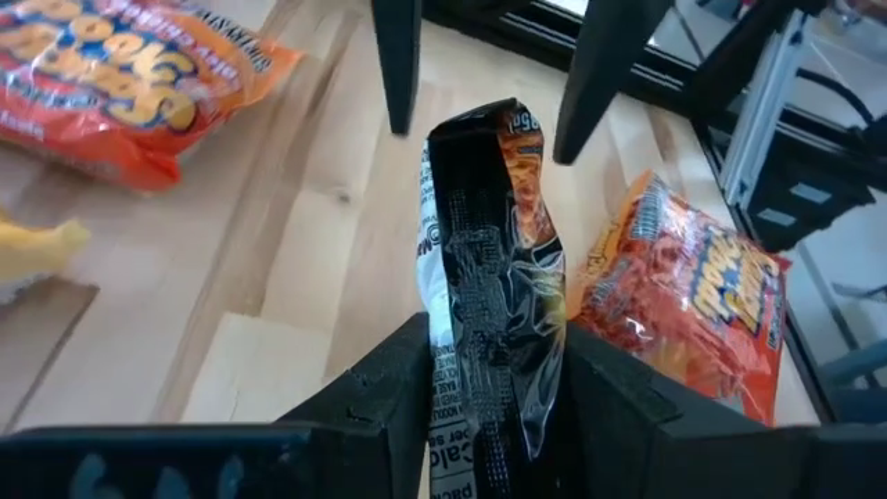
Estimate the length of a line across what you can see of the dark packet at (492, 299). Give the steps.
Physical size ~ 2.9 cm
Opposite edges: (423, 302), (564, 296)
Apparent size = sqrt((564 - 423)**2 + (302 - 296)**2) = 141 px
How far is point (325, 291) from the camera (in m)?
0.198
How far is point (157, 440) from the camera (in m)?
0.035
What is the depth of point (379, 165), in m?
0.252
